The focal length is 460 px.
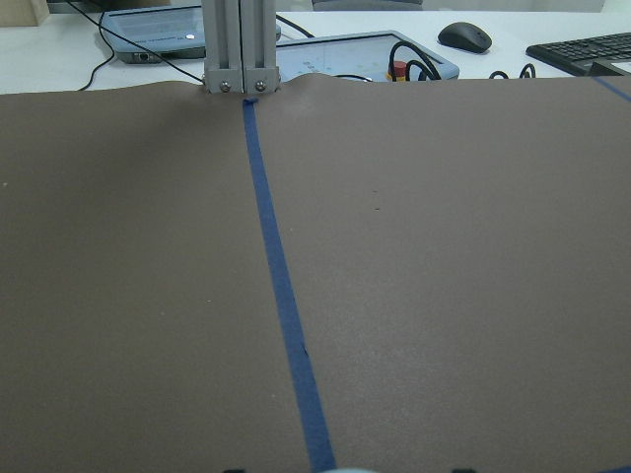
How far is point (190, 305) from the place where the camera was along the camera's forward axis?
0.238 metres

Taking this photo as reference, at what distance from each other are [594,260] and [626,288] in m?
0.025

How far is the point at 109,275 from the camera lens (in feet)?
0.826

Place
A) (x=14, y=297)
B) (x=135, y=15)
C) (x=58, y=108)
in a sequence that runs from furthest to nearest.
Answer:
(x=135, y=15) > (x=58, y=108) > (x=14, y=297)

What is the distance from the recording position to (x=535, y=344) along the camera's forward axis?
22.8 centimetres

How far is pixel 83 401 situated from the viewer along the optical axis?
195 millimetres

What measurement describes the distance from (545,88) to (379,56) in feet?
1.038

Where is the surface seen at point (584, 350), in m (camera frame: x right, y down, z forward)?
(0.134, 0.056, 0.227)

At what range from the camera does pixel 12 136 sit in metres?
0.359

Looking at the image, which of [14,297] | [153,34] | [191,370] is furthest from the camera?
[153,34]

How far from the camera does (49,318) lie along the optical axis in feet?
0.747

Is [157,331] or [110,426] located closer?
[110,426]

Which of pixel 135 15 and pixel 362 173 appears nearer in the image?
pixel 362 173

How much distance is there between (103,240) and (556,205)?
0.302 m

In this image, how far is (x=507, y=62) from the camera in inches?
31.70

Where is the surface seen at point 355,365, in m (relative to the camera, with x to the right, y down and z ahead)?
(0.019, 0.059, 0.215)

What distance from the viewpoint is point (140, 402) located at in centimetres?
19.6

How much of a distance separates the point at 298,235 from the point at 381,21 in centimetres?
82.3

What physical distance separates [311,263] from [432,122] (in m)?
0.215

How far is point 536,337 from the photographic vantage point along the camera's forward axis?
0.762 ft

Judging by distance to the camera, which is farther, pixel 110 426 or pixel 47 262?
pixel 47 262

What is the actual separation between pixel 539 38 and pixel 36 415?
103.3cm

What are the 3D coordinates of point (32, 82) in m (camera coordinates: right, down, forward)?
(-0.414, -0.228, 0.666)
